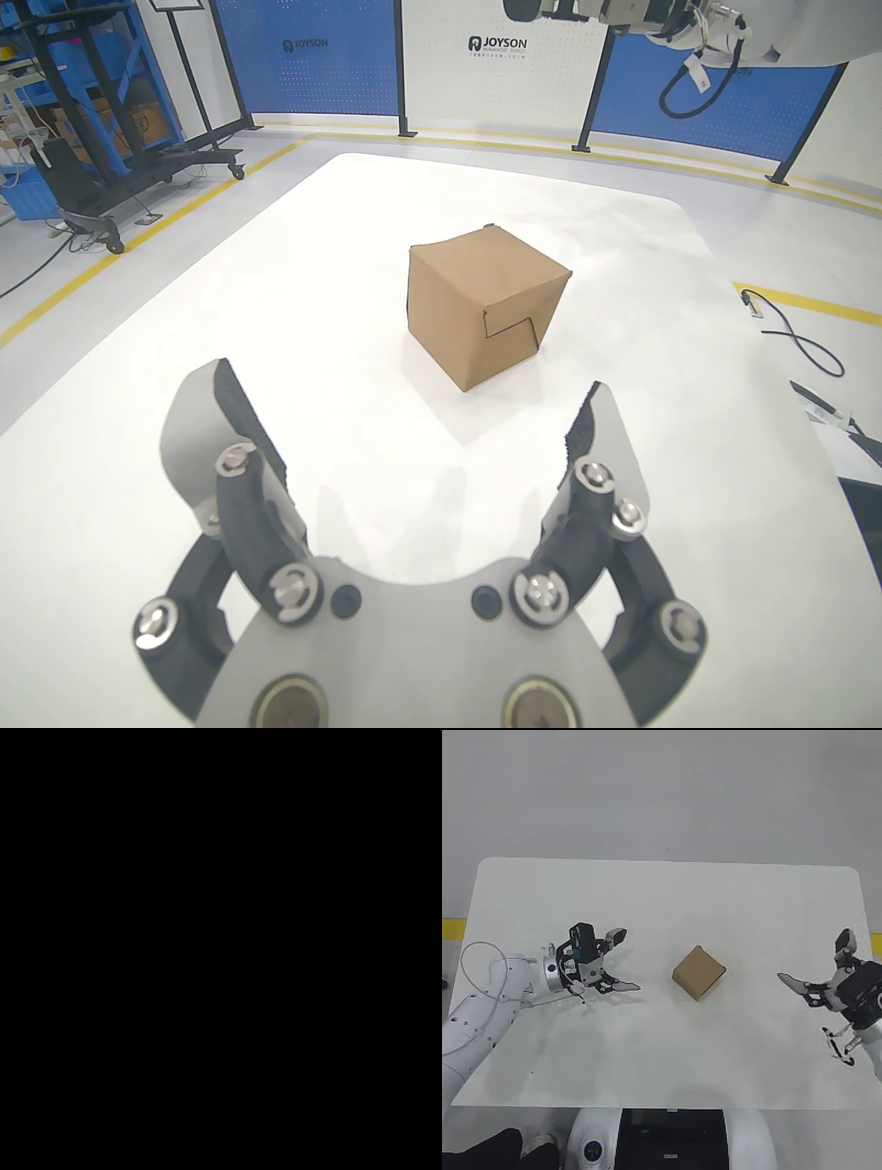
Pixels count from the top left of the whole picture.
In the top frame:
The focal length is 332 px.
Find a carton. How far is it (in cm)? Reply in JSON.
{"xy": [482, 307], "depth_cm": 20.0}
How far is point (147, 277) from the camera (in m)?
1.424
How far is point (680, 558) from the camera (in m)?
0.178
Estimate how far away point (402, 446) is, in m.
0.219
